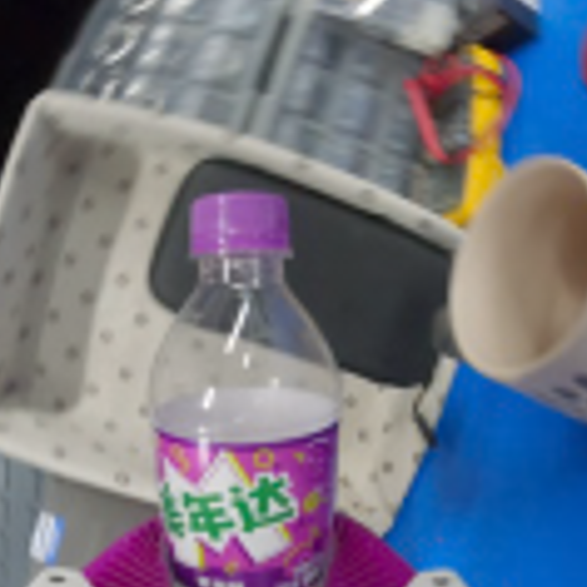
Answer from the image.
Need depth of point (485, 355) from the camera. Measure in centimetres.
17.2
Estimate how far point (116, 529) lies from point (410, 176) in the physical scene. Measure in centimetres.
41.5
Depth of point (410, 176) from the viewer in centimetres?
39.7
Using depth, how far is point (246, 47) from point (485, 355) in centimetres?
34.3
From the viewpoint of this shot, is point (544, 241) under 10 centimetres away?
no
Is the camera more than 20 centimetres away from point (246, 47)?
yes
